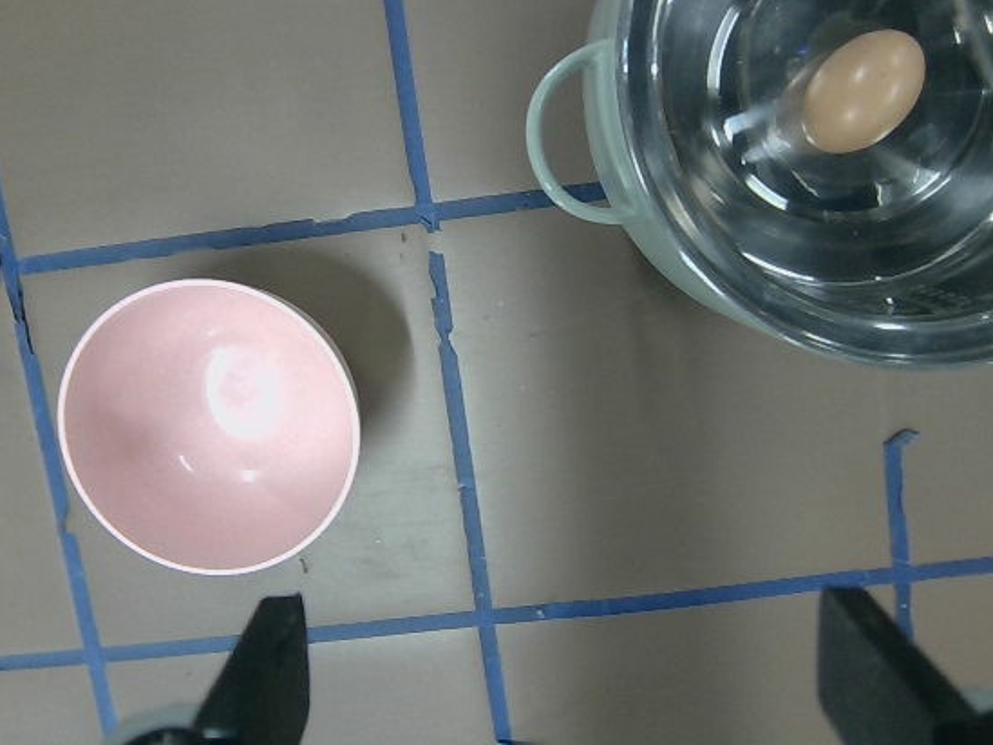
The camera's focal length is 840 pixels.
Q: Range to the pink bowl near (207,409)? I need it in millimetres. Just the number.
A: 466
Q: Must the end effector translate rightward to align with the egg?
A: yep
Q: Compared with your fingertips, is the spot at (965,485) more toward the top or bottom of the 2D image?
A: top
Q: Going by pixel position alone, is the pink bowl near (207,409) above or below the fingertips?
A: above
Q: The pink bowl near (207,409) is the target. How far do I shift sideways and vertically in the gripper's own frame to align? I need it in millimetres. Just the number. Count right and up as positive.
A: (-173, -30)
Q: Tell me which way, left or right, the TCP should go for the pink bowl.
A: left
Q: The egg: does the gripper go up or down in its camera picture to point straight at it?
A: up
